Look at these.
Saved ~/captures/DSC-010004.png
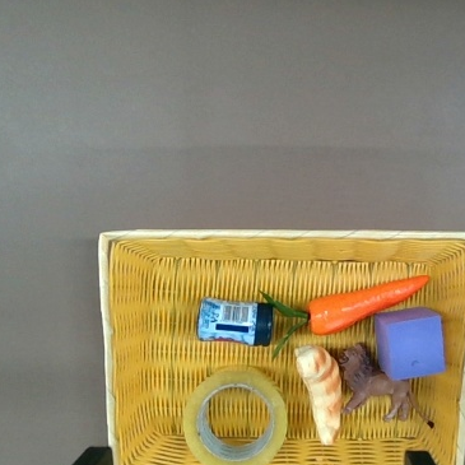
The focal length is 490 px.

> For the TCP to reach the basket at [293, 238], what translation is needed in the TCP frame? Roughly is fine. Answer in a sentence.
The basket at [293, 238] is 11 millimetres right, 64 millimetres up and 334 millimetres forward.
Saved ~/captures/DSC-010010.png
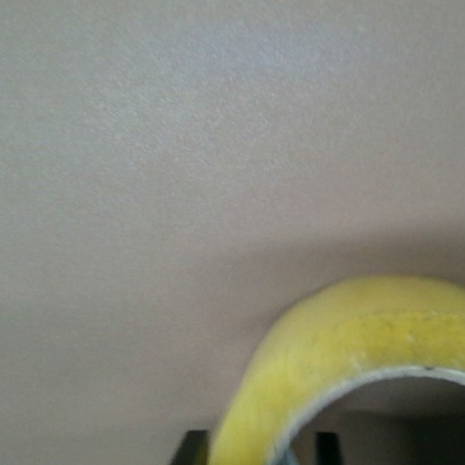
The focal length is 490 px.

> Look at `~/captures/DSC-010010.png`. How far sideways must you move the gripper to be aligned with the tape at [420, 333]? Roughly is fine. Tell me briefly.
Roughly 41 millimetres right for the tape at [420, 333].
